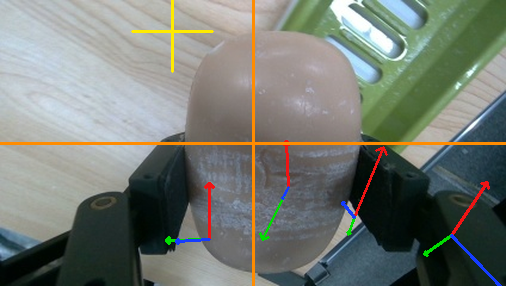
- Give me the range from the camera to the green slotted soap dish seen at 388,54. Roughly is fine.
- Around 148 millimeters.
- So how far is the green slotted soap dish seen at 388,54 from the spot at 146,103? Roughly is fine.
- Somewhere around 149 millimeters.
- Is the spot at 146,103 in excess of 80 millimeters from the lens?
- yes
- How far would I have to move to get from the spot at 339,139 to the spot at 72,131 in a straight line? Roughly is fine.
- Around 176 millimeters, point to point.
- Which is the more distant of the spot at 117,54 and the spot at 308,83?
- The spot at 117,54 is further away.
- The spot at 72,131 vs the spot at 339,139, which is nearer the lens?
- It's the spot at 339,139.
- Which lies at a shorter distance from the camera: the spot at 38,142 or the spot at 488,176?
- Closer: the spot at 38,142
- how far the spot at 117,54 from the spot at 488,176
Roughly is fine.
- Roughly 1394 millimeters.
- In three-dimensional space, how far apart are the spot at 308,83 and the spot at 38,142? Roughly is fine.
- Estimated: 194 millimeters.
